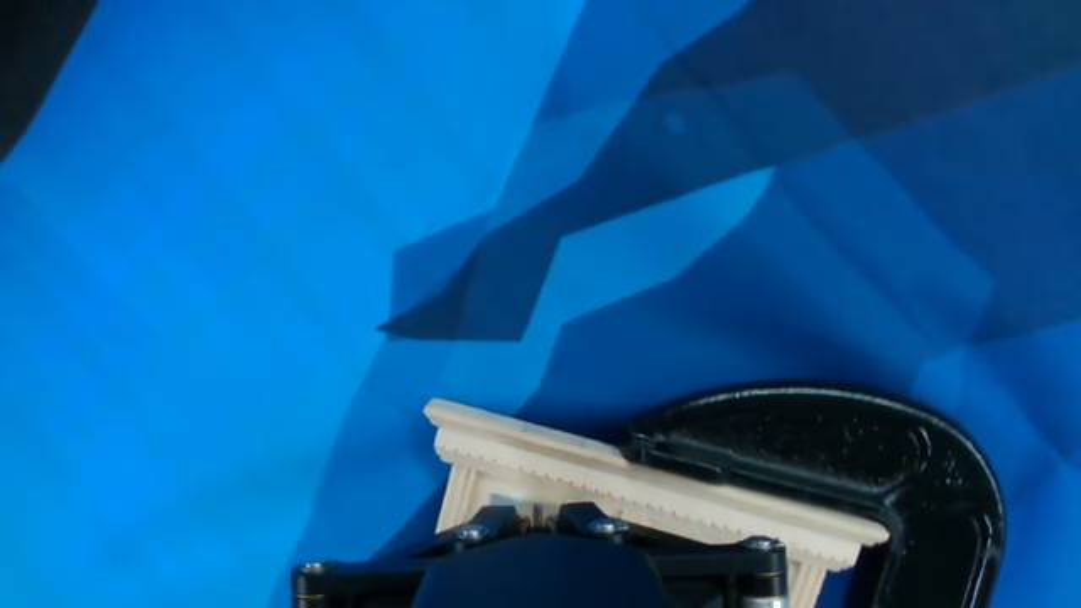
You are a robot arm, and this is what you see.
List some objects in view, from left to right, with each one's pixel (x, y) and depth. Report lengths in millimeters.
1. beige miniature building facade: [494, 458]; 276 mm
2. black metal c-clamp: [899, 465]; 269 mm

